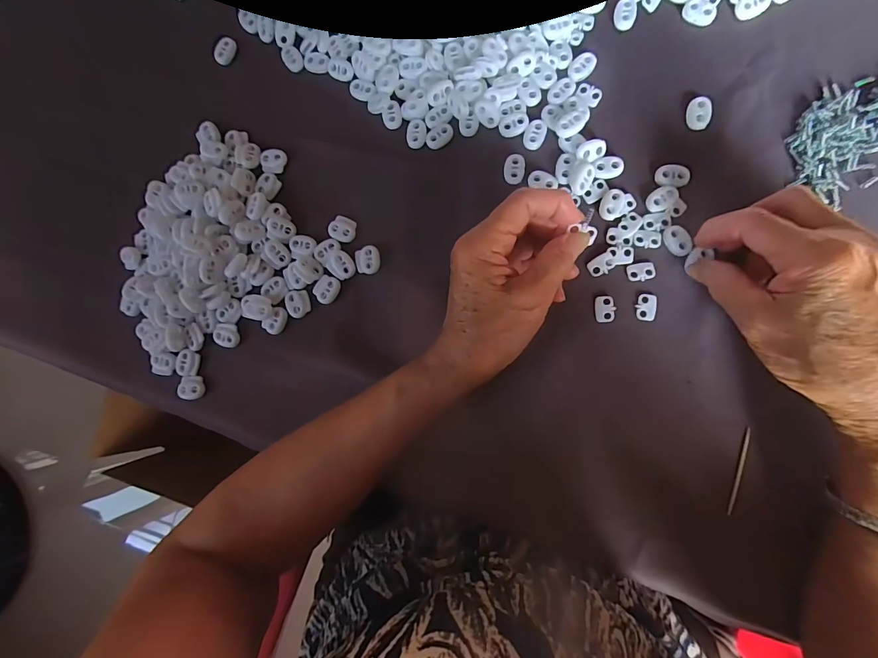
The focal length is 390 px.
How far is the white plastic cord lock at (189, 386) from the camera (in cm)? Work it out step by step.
Opposite edges: (176, 389), (205, 389)
True size ≈ 2.4 cm
Apparent size = 205 - 176 = 29 px
Depth = focal length * true size / apparent size = 390 * 2.4 / 29 = 32.3 cm
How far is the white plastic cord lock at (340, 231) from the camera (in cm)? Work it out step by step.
Opposite edges: (327, 229), (356, 229)
True size ≈ 2.3 cm
Apparent size = 356 - 327 = 29 px
Depth = focal length * true size / apparent size = 390 * 2.3 / 29 = 30.9 cm
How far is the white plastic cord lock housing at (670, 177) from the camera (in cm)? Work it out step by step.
Opposite edges: (654, 173), (690, 177)
True size ≈ 2.6 cm
Apparent size = sqrt((690 - 654)^2 + (177 - 173)^2) = 36 px
Depth = focal length * true size / apparent size = 390 * 2.6 / 36 = 28.2 cm
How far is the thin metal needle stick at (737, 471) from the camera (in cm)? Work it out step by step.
Opposite edges: (749, 426), (729, 516)
True size ≈ 6.2 cm
Apparent size = sqrt((749 - 729)^2 + (516 - 426)^2) = 92 px
Depth = focal length * true size / apparent size = 390 * 6.2 / 92 = 26.3 cm
